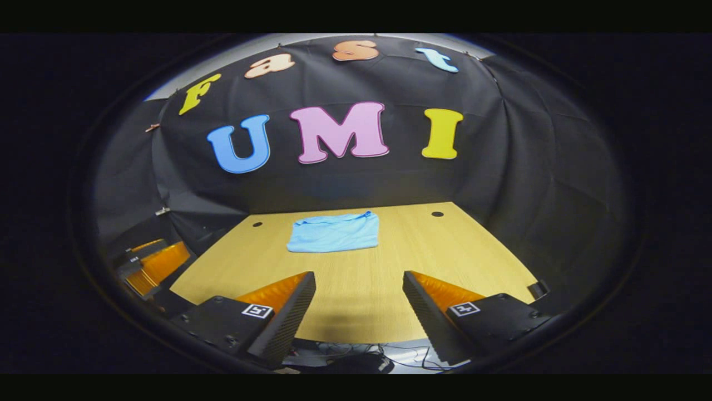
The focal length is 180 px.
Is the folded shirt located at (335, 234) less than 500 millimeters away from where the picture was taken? Nope
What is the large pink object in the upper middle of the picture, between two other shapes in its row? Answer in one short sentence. It is a letter M on the black backdrop.
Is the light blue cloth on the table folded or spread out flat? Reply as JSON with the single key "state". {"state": "folded"}
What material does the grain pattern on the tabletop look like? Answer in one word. Wood
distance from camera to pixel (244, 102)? From where the picture was taken, pixel (244, 102) is about 533 millimeters away.
